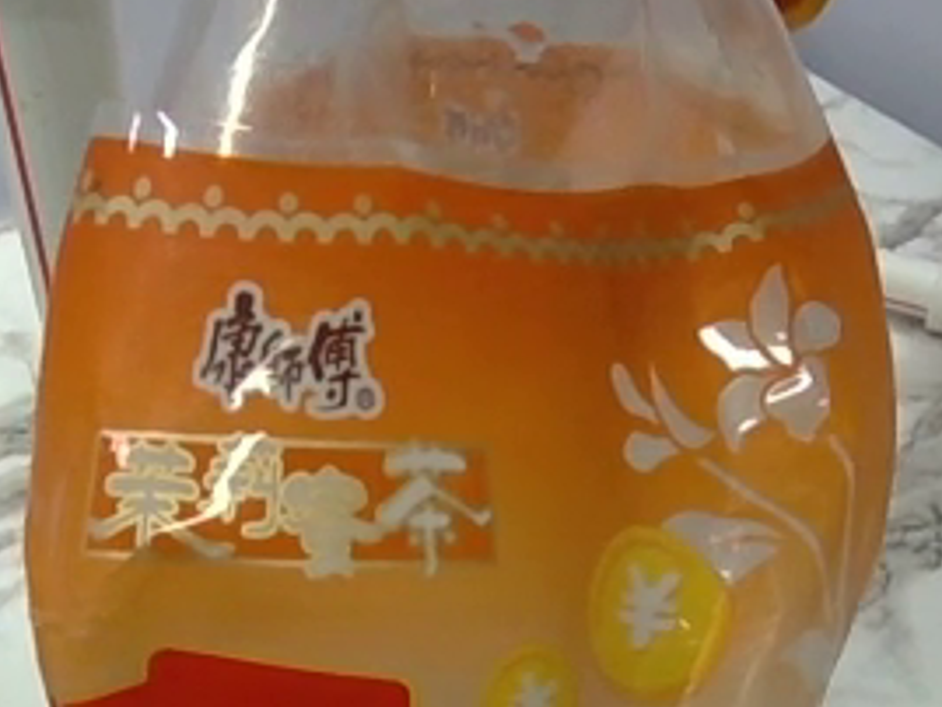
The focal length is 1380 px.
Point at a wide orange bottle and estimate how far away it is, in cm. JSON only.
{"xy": [467, 407], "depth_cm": 7.4}
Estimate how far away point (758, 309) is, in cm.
8.6
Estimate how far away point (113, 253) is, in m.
0.074
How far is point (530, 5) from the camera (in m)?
0.085
